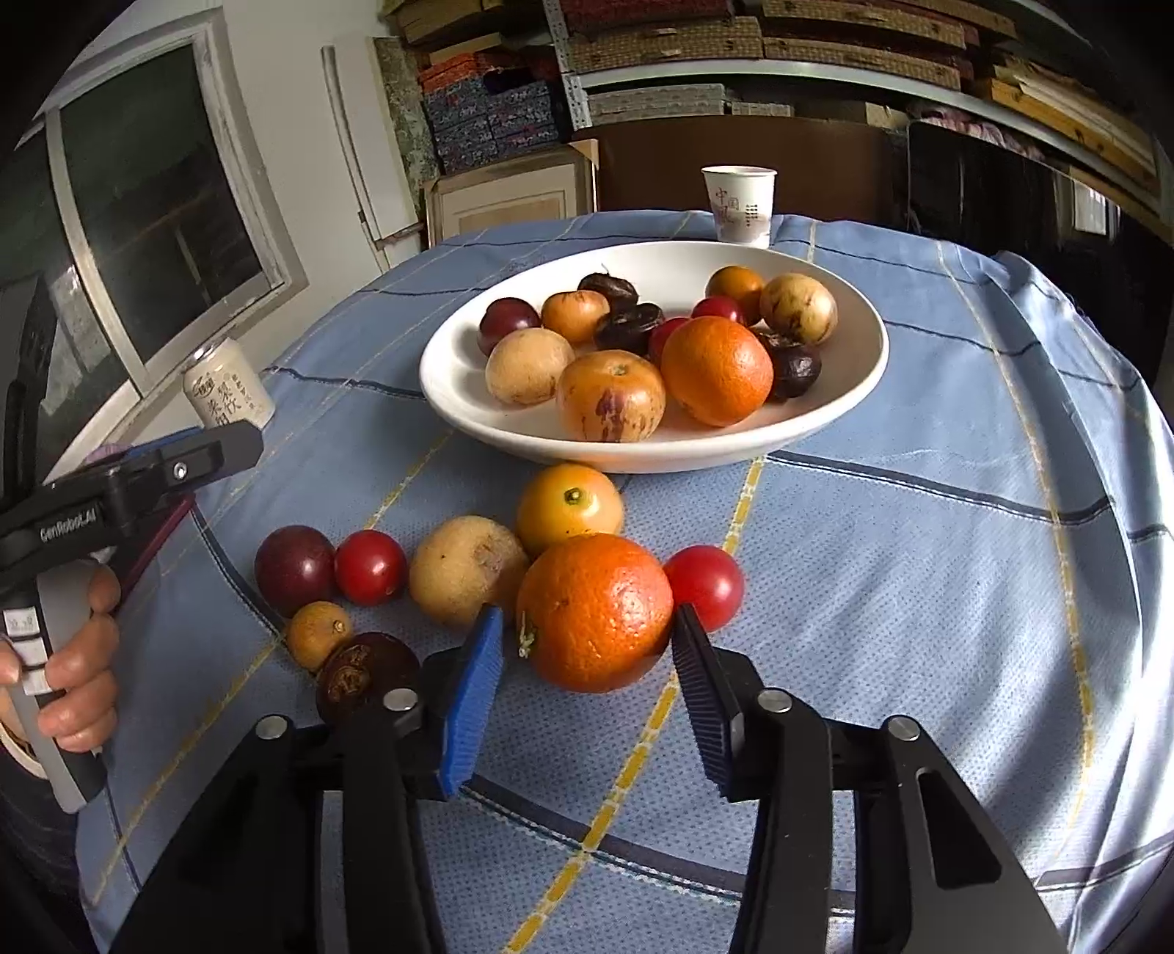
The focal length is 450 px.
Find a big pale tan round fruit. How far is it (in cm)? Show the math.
Location: (470, 561)
Endpoints: (447, 625), (486, 518)
Size in pixels = sqrt((486 - 447)**2 + (625 - 518)**2) = 114 px
Physical size ~ 3.8 cm
Distance from the camera = focal length * physical size / size in pixels = 450 * 3.8 / 114 = 15.0 cm
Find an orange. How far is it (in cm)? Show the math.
Location: (596, 597)
Endpoints: (595, 534), (595, 692)
Size in pixels = 692 - 534 = 158 px
Physical size ~ 4.2 cm
Distance from the camera = focal length * physical size / size in pixels = 450 * 4.2 / 158 = 12.0 cm
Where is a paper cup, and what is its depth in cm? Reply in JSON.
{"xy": [739, 194], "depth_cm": 33.3}
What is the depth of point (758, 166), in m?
0.884
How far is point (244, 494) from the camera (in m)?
0.251
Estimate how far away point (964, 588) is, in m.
0.124
